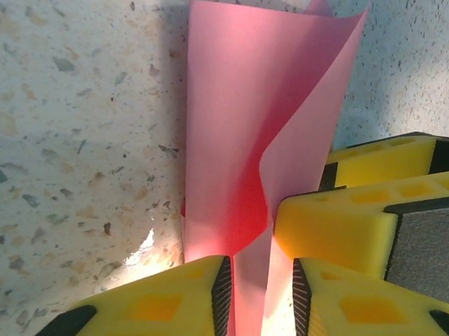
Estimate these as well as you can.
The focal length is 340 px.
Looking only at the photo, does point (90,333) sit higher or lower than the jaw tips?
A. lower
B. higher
A.
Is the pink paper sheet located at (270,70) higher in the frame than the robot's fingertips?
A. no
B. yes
B.
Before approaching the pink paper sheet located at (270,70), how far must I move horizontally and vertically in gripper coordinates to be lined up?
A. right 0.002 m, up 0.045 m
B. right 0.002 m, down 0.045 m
A.
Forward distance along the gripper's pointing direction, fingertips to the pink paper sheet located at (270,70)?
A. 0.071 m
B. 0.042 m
B.
